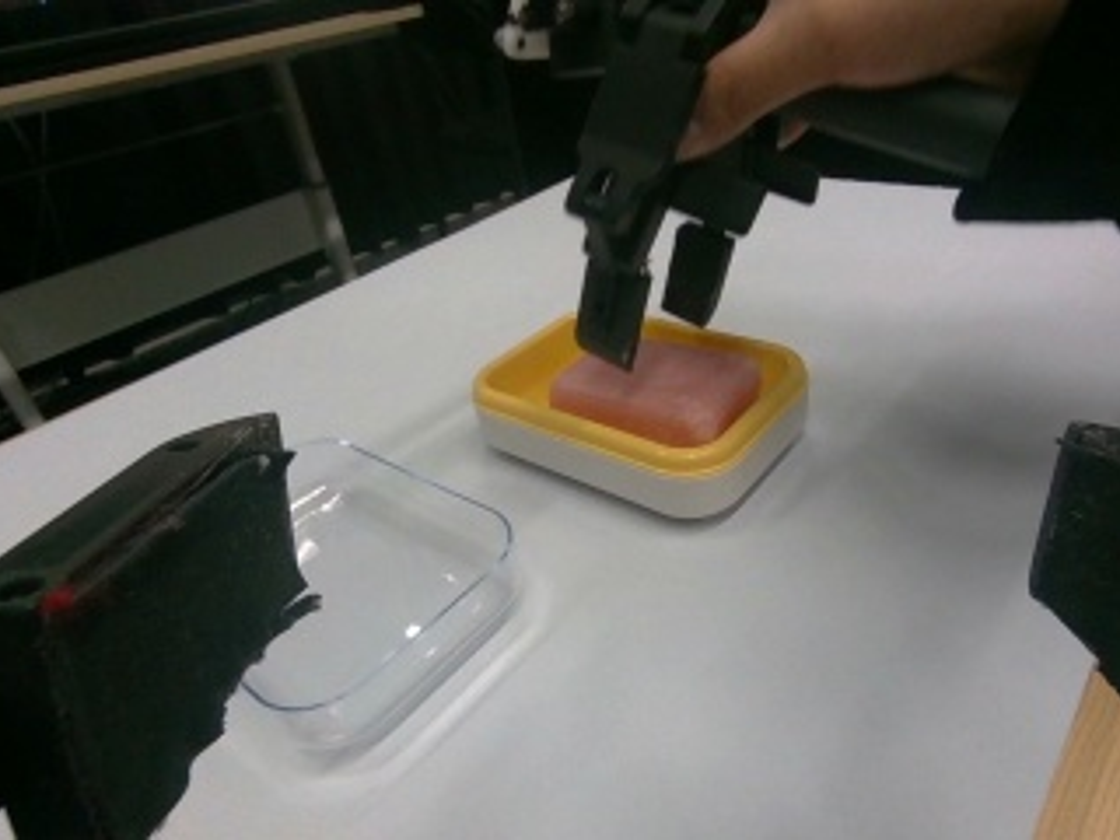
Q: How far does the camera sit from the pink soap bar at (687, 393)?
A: Looking through the camera, the pink soap bar at (687, 393) is about 29.6 cm away.
